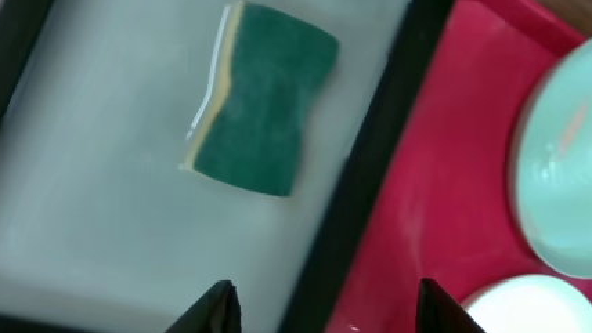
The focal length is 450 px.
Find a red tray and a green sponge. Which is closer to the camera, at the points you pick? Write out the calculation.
Red tray: pixel (443, 235), depth ≈ 30.4 cm
Green sponge: pixel (277, 60), depth ≈ 22.3 cm
Comparison: 22.3 < 30.4
Answer: green sponge
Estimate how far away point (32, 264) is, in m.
0.22
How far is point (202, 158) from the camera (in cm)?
21.7
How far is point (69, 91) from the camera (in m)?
0.22
